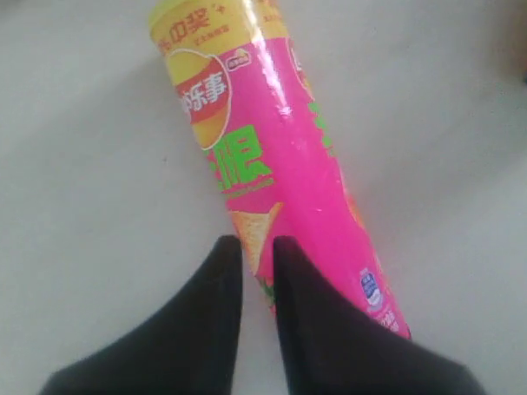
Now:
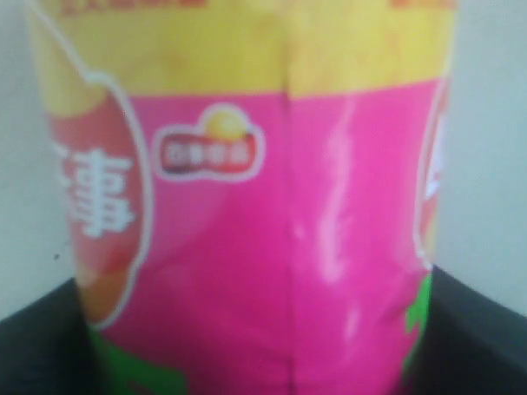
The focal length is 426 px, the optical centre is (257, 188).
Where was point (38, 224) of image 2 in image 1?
[160, 160]
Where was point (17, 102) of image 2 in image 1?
[158, 104]
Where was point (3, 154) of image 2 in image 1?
[149, 126]
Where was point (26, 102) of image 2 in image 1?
[162, 103]
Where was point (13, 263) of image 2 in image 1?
[145, 179]
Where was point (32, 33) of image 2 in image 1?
[168, 75]
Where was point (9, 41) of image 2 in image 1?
[158, 78]
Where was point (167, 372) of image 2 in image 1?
on the gripper
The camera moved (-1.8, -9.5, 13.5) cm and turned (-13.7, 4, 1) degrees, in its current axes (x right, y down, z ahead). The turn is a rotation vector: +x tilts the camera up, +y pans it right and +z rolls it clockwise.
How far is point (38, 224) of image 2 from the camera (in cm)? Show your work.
In image 1: (160, 160)
Lens distortion: small
Without the rotation = (160, 160) rotated by (13.7, -4, -1) degrees = (121, 54)
Parallax in y = 54 - 224 = -170 px
Pixels from centre = 54 - 188 = -134 px
Depth = (focal length * move down - pixels from centre * move ahead) / parallax = (426 * (-9.5) - (-134) * 13.5) / (-170) = (-4047 - (-1809)) / (-170) = -2238 / (-170) = 13.2 cm
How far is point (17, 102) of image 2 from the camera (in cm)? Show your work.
In image 1: (158, 104)
Lens distortion: small
Without the rotation = (158, 104) rotated by (13.7, -4, -1) degrees = (114, -10)
Parallax in y = -10 - 102 = -112 px
Pixels from centre = -10 - 188 = -198 px
Depth = (focal length * move down - pixels from centre * move ahead) / parallax = (426 * (-9.5) - (-198) * 13.5) / (-112) = (-4047 - (-2673)) / (-112) = -1374 / (-112) = 12.3 cm
